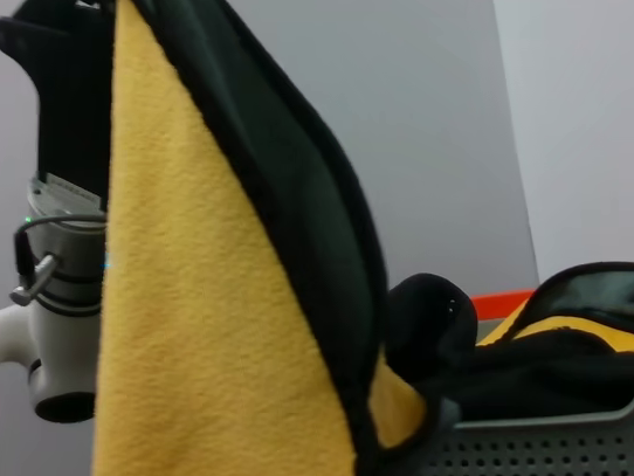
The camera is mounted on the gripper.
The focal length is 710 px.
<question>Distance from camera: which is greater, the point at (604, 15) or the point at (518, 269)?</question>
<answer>point at (518, 269)</answer>
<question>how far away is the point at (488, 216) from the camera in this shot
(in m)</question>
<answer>0.774</answer>
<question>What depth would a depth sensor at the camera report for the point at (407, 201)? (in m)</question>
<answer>0.754</answer>
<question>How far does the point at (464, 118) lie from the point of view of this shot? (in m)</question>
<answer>0.769</answer>
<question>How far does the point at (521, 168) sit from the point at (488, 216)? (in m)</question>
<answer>0.065</answer>
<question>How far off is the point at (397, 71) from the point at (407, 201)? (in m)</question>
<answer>0.138</answer>
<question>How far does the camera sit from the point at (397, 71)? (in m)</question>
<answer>0.752</answer>
